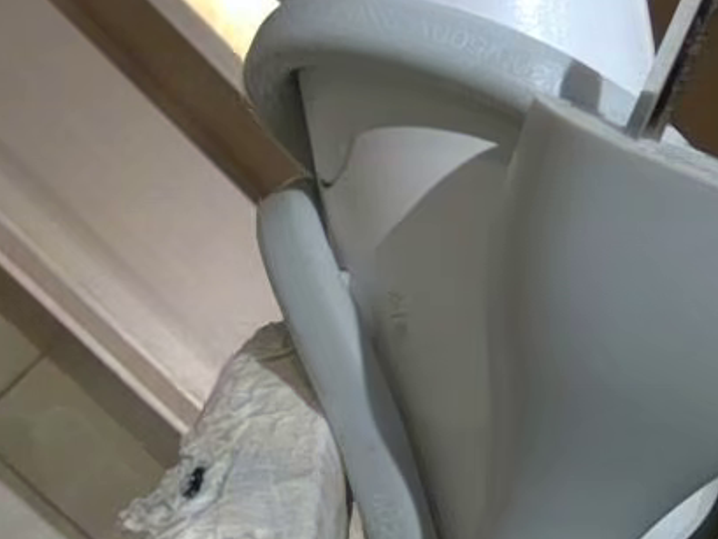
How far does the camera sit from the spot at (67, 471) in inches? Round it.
42 inches
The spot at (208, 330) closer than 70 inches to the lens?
yes
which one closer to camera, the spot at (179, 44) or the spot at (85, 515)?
the spot at (179, 44)
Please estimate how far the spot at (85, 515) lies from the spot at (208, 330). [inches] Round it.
12 inches
